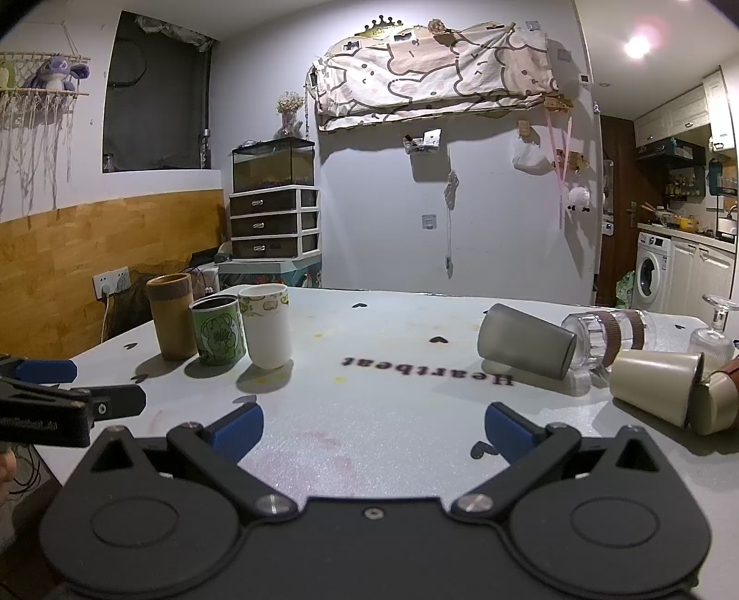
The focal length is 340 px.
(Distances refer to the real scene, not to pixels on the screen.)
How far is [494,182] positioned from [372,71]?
0.655 m

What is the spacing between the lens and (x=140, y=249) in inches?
43.22

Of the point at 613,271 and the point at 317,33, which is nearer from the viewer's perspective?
the point at 317,33

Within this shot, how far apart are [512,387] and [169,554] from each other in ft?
1.243

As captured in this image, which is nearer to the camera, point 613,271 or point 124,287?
point 124,287

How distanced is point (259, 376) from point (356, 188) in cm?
108.8

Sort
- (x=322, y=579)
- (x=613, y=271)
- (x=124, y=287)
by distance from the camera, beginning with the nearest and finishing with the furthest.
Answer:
1. (x=322, y=579)
2. (x=124, y=287)
3. (x=613, y=271)

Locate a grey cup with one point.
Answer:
[526,341]

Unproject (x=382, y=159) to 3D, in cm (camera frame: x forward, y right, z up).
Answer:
(124.1, 2.0, 63.4)

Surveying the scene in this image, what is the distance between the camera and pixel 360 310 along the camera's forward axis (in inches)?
25.84

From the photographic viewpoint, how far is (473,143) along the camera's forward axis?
1.113 metres

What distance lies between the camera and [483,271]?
1.257 meters

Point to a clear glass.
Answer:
(610, 334)

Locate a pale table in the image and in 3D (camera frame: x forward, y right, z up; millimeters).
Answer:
[369, 415], at (330, -8, -93)

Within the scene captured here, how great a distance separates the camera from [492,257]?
4.038 feet

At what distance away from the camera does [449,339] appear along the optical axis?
1.665 ft

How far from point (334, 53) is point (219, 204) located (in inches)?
35.51

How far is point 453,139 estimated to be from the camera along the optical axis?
1.131 meters

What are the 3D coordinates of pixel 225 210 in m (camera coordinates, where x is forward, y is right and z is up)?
(1.545, -0.764, 0.554)

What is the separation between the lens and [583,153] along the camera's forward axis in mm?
973
